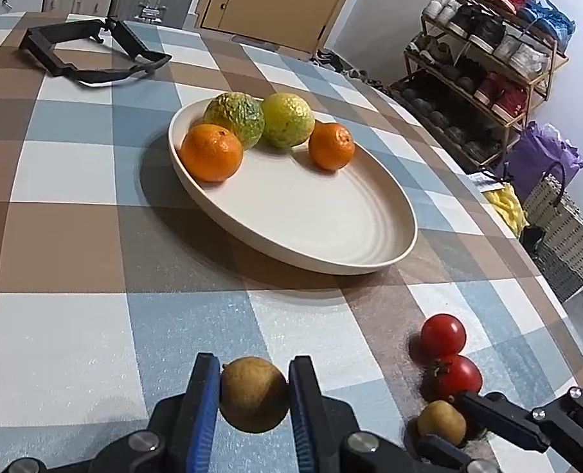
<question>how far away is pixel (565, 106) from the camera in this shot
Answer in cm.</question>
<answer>162.4 cm</answer>
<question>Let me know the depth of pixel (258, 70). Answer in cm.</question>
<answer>57.1 cm</answer>
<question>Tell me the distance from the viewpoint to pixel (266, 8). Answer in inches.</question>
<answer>97.7 in</answer>
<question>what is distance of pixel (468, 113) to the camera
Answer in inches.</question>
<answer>76.1 in</answer>
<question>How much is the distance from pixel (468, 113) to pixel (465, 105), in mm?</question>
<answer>60 mm</answer>
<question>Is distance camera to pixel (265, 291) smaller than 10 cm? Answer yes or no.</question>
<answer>no</answer>
